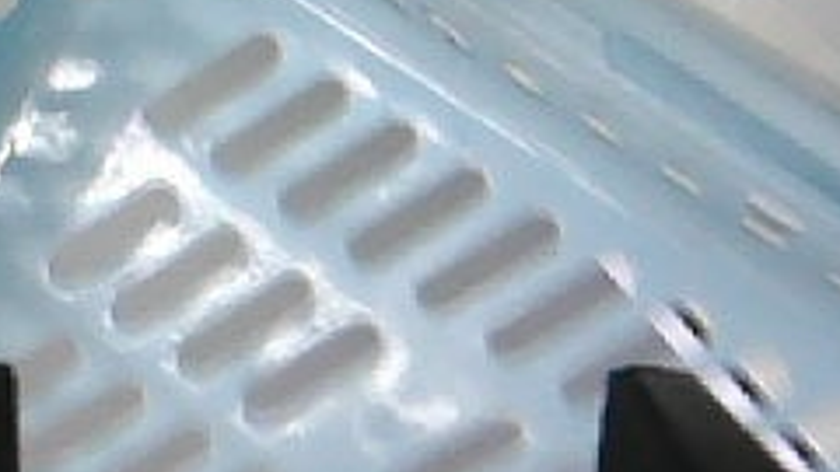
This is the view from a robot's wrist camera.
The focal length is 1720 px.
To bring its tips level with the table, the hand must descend 170 mm.
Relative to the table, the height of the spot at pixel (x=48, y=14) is 25 mm.
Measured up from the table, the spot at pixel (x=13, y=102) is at 17 mm.
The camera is 275 mm above the table.
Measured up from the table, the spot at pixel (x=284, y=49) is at 0 mm.
